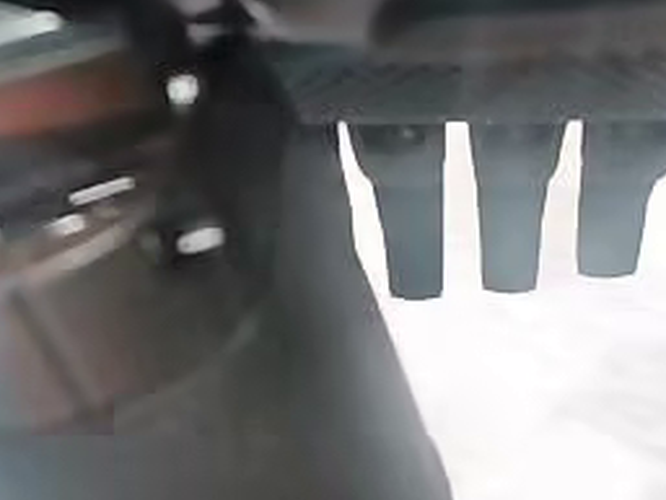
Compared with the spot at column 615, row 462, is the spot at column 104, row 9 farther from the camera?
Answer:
no
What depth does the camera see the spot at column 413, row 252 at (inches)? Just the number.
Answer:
5.7
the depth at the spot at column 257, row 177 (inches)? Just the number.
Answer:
2.3
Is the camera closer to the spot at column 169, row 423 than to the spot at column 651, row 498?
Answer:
yes
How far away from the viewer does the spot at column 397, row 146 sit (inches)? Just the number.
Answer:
4.3
